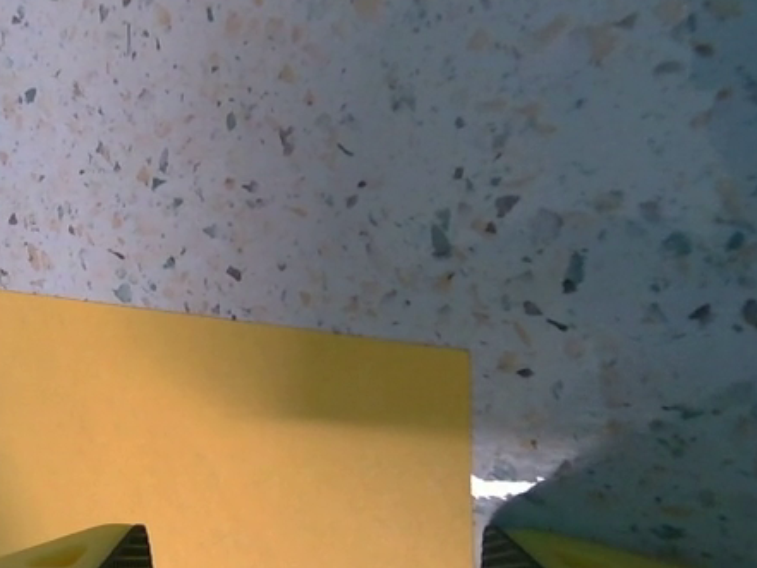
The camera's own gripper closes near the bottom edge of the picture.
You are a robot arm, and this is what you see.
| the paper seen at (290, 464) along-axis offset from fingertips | 0.7in |
